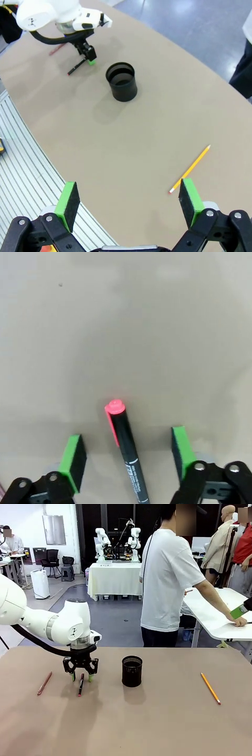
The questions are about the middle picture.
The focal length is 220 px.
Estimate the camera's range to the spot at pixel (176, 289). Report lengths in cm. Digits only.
11.3
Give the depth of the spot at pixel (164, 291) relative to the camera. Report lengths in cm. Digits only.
11.4
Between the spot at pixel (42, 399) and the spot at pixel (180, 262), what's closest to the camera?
spot at pixel (180, 262)
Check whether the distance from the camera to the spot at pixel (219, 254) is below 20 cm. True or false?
true
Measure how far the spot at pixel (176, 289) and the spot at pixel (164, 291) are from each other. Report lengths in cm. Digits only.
0.7
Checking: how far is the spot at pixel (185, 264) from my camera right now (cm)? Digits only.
10.7
